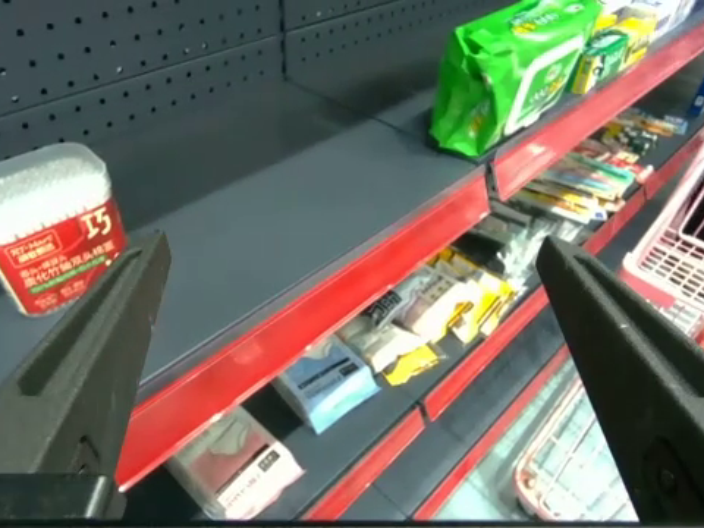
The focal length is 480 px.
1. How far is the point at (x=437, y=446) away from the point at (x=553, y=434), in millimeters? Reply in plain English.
The Euclidean distance from the point at (x=437, y=446) to the point at (x=553, y=434) measures 333 mm.
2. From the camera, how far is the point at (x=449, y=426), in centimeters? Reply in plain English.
The point at (x=449, y=426) lies at roughly 114.9 cm from the camera.
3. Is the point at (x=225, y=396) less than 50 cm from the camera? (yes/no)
yes
